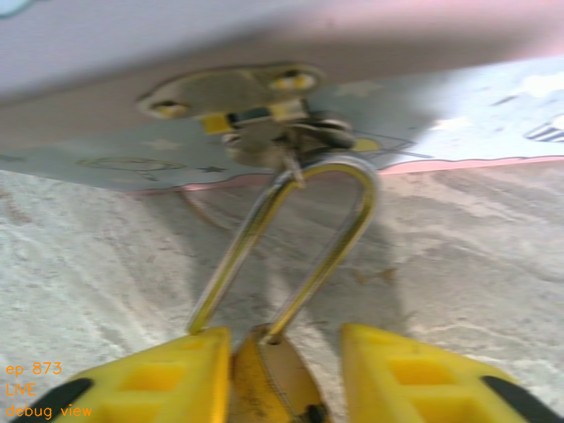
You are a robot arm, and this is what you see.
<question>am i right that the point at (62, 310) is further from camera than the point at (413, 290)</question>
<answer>Yep</answer>
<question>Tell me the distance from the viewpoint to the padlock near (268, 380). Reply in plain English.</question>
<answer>The depth is 0.080 m.</answer>
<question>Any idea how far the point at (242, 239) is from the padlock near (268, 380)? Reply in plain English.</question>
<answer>0.034 m or so.</answer>
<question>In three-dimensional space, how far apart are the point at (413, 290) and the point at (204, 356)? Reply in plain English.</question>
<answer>About 0.055 m apart.</answer>
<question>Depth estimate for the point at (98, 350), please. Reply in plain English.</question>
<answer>The point at (98, 350) sits about 0.126 m away.</answer>
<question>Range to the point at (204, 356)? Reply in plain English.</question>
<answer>Somewhere near 0.073 m.</answer>
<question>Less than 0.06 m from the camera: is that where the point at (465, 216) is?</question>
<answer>Nope</answer>
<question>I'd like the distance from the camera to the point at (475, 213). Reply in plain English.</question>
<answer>Around 0.088 m.</answer>
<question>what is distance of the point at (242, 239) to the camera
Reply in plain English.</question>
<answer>Estimated at 0.074 m.</answer>
